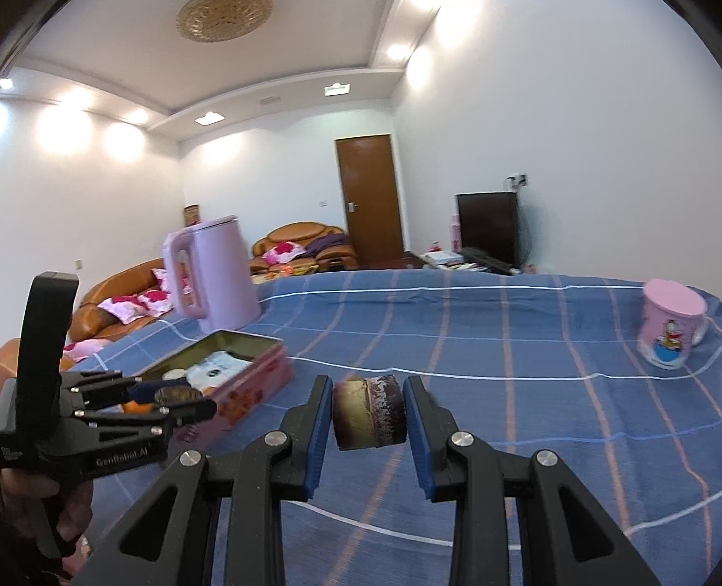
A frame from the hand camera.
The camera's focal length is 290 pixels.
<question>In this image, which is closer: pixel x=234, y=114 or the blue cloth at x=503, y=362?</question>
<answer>blue cloth at x=503, y=362</answer>
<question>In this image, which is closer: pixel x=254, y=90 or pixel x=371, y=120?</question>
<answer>pixel x=254, y=90</answer>
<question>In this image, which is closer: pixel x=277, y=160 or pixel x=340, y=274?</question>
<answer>pixel x=340, y=274</answer>
